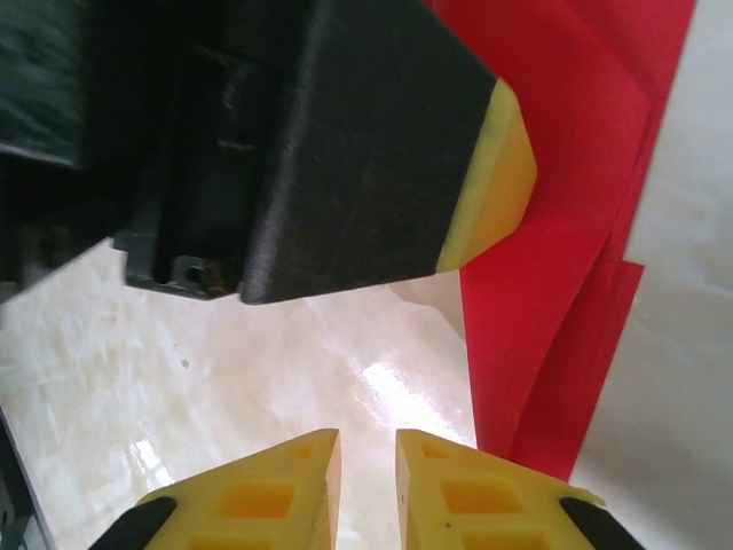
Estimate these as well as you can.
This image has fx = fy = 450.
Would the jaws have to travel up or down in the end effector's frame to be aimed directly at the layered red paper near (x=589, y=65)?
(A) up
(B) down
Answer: A
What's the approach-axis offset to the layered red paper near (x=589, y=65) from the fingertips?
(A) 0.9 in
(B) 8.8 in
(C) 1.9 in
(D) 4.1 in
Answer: C
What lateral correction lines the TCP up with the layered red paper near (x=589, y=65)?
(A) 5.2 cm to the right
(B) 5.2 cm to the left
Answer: A
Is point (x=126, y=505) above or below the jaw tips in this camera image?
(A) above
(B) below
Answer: B
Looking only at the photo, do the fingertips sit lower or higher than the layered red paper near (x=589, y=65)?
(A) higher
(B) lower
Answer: B
